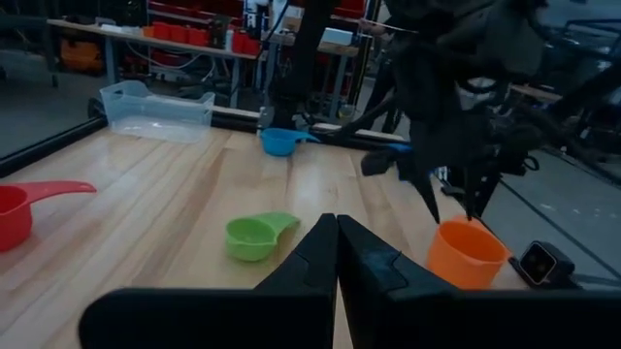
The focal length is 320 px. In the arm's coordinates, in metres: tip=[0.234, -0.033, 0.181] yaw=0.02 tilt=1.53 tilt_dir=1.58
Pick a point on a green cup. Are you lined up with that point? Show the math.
Green cup: at (253, 231)
Where the gripper would land, going straight down: below the image
Gap right in the image ≈ -0.052 m
Gap up in the image ≈ 0.236 m
Image right, in the arm's axes = (cos(yaw), sin(yaw)) = (cos(0.02), sin(0.02)) = (1.000, 0.020)
Image up, in the arm's axes = (-sin(yaw), cos(yaw)) = (-0.020, 1.000)
Move = gap right × image right + gap up × image up = -0.052 × (1.000, 0.020) + 0.236 × (-0.020, 1.000) = (-0.057, 0.235) m
Target = tip + move = (0.234, -0.033) + (-0.057, 0.235) = (0.177, 0.202) m
Length of the move = √((-0.057)² + 0.235²) = 0.242 m
Lined up (within 0.02 m)? 0.242 ≥ 0.02, so no
